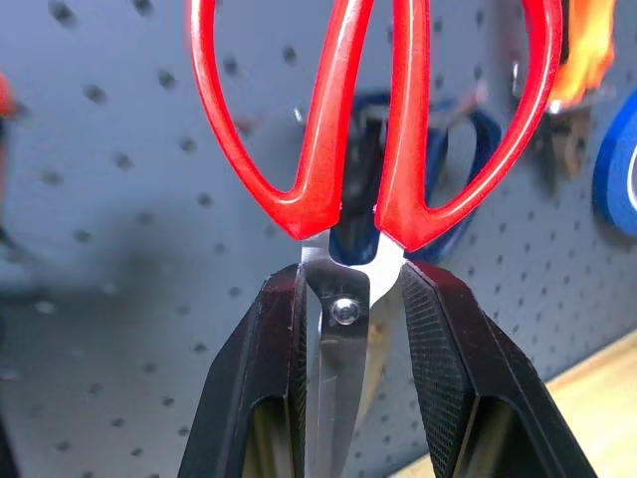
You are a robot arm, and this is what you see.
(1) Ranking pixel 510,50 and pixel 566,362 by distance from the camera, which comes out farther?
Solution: Pixel 566,362
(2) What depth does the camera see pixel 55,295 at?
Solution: Approximately 6.8 inches
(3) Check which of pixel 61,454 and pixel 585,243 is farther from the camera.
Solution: Pixel 585,243
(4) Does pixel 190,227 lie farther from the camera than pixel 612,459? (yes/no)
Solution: No
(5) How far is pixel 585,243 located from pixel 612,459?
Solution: Approximately 6.3 inches
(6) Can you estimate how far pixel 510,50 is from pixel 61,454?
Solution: Approximately 13.0 inches
